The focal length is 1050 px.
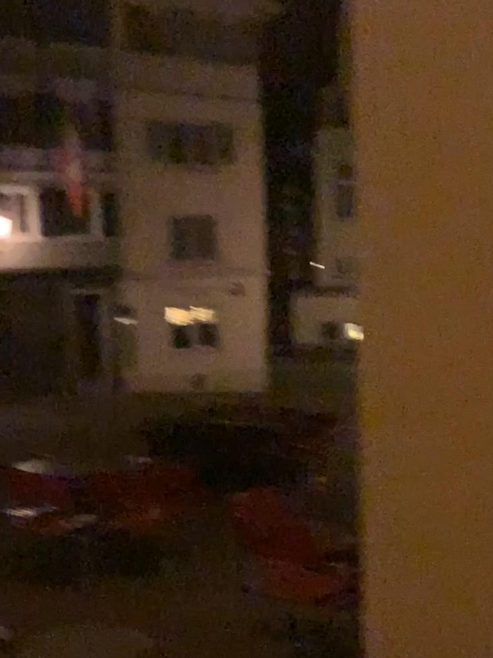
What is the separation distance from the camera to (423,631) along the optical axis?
122 inches

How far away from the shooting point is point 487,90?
9.25 feet

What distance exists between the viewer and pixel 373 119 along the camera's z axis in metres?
3.07

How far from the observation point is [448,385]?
2.98 metres

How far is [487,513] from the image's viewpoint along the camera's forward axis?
2894 mm

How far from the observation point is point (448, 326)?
2970mm
